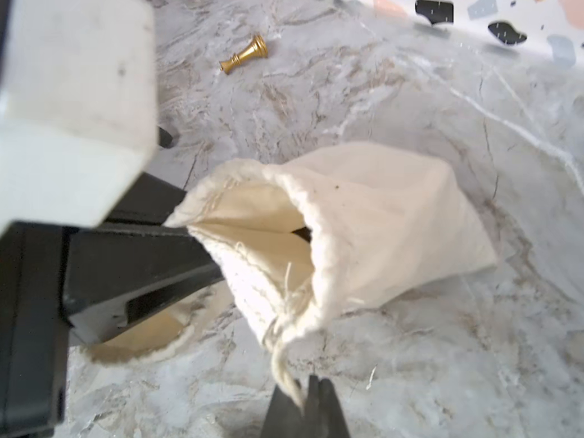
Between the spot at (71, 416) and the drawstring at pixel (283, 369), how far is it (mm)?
333
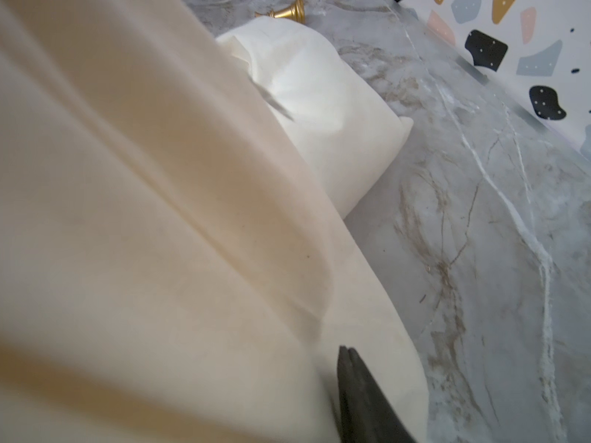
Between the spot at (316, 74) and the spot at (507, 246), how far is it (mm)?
230
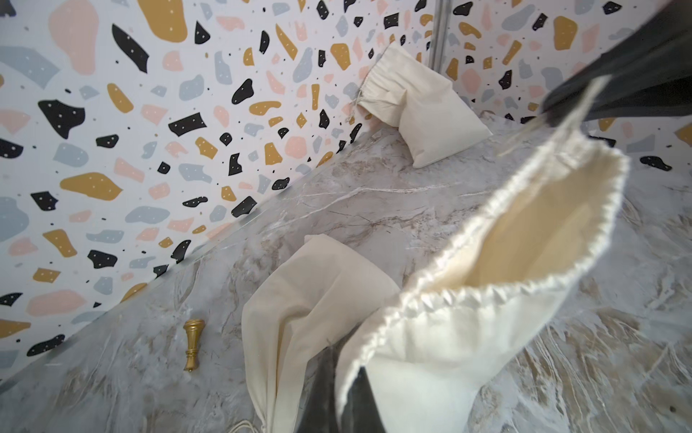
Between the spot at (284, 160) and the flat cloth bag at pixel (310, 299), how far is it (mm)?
339
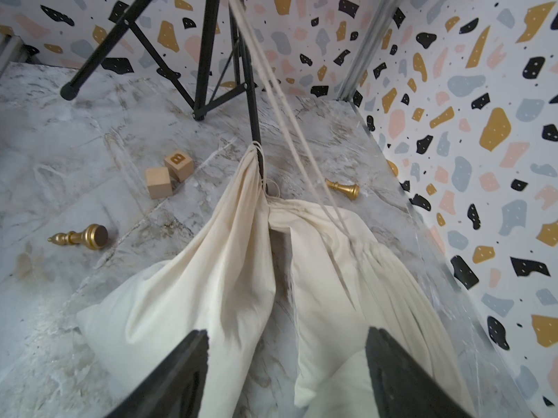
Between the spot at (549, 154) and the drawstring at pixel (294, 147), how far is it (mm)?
392
